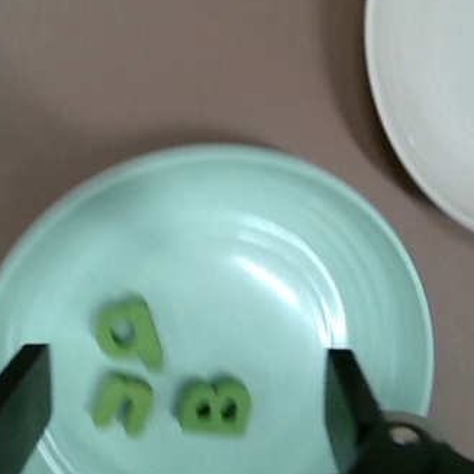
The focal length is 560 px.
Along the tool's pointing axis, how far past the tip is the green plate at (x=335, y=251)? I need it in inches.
Approx. 3.7 in
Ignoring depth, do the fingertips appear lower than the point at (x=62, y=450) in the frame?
No
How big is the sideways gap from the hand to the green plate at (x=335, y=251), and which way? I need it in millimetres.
61 mm right
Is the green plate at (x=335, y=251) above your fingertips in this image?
Yes
